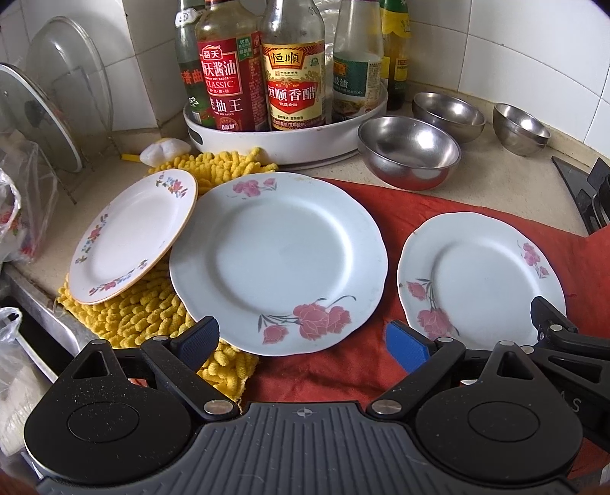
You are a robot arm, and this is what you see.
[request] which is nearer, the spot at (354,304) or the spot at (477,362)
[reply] the spot at (477,362)
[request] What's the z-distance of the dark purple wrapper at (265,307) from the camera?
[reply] not in the image
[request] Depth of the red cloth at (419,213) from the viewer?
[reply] around 10.9 inches
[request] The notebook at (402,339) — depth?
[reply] not in frame
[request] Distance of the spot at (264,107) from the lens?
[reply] around 11.4 inches
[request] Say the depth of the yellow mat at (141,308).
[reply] around 8.3 inches
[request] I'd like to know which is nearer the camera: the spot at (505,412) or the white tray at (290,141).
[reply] the spot at (505,412)
